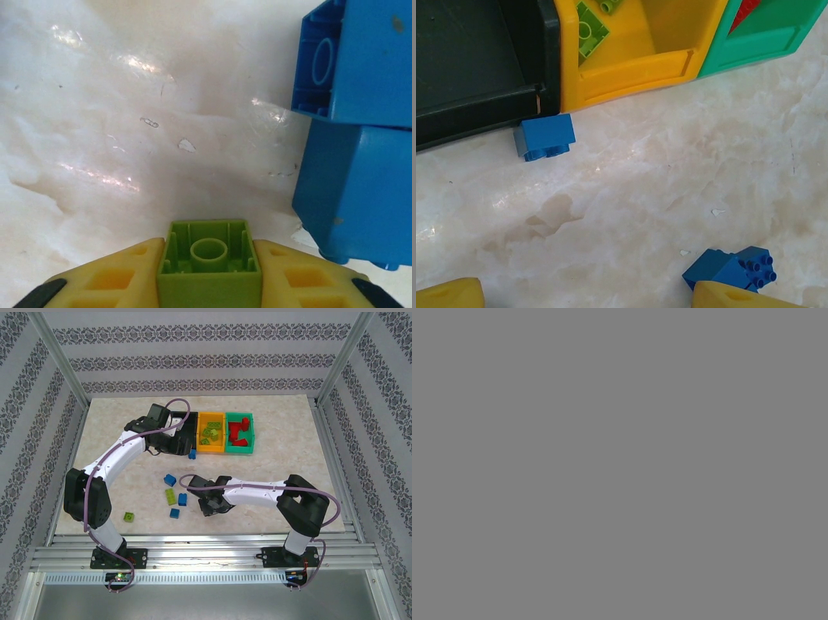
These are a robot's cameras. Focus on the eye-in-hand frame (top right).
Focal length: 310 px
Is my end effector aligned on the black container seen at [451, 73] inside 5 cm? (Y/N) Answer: N
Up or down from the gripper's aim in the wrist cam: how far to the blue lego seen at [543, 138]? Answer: 1.3 cm up
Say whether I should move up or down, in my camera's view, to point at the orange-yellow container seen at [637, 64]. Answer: Up
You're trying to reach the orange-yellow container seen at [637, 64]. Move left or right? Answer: Right
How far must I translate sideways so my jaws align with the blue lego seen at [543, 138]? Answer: 2.8 cm to the left
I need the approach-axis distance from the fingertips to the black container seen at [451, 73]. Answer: ~15.9 cm
